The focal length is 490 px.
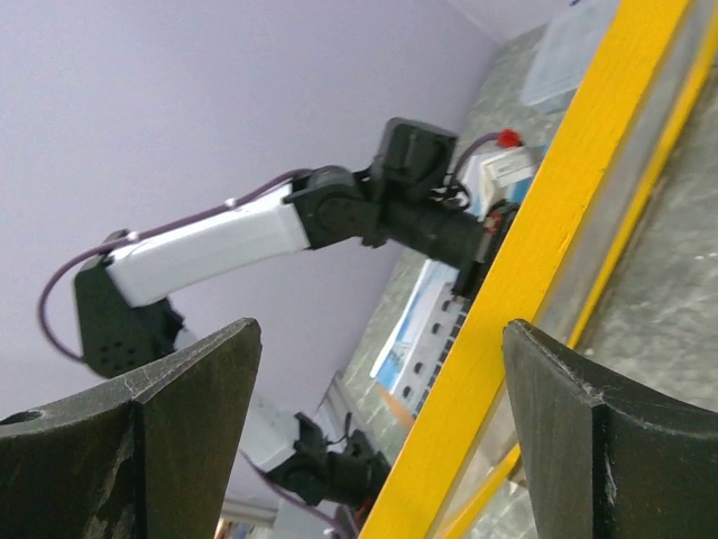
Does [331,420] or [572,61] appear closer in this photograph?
[572,61]

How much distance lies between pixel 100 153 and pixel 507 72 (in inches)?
26.63

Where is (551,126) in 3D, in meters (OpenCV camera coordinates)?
(0.257, -0.191, 0.629)

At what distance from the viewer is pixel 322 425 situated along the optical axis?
0.911 metres

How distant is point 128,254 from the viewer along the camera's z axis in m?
0.465

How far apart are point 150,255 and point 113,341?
93 millimetres

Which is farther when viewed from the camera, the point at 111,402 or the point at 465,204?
the point at 465,204

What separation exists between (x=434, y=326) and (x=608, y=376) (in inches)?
23.62

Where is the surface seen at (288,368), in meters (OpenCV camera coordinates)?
(-0.129, 0.185, 0.924)

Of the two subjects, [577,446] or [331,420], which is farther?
[331,420]

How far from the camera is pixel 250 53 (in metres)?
0.804

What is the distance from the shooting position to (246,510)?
920mm

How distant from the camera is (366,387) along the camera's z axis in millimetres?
815

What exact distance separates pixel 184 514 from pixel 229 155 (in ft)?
2.565

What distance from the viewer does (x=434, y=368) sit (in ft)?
2.098

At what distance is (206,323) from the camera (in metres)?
0.859

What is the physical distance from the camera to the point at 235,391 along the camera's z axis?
0.130 metres
